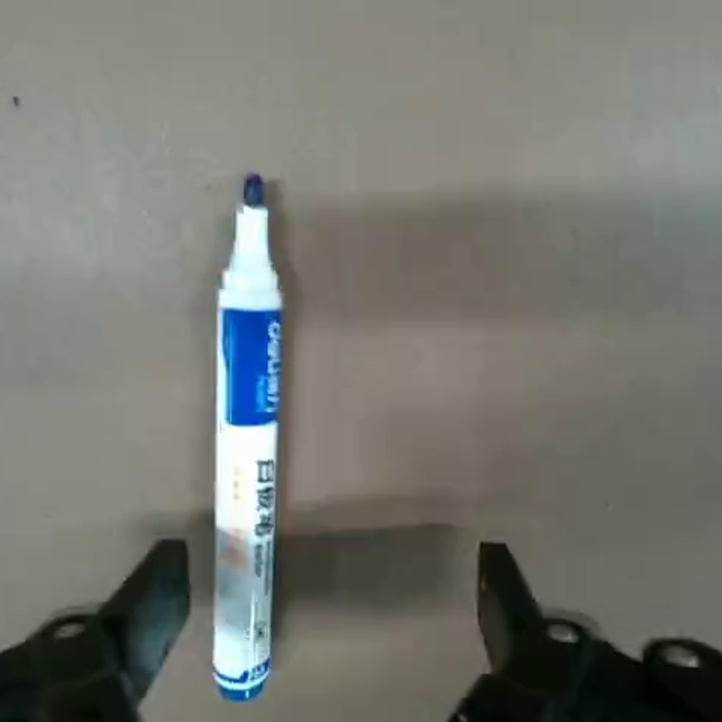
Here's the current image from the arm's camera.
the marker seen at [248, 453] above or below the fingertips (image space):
above
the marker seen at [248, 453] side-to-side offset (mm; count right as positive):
-21
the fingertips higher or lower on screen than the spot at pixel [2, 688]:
higher
